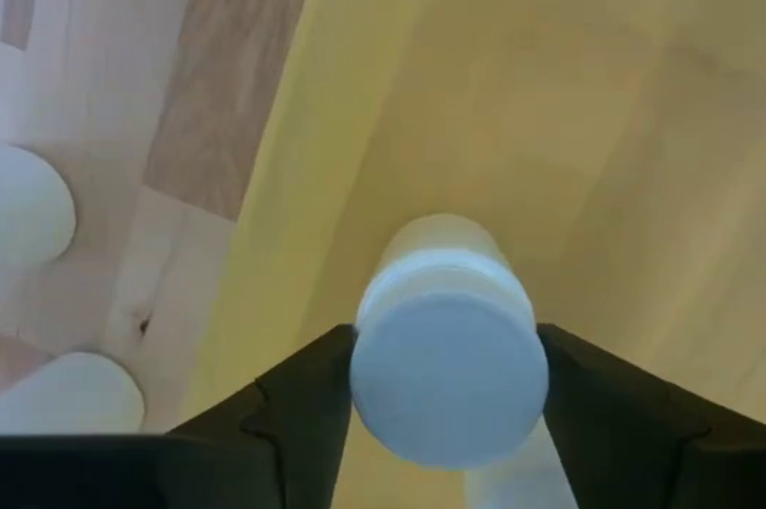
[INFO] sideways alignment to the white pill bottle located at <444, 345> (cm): 0.3 left
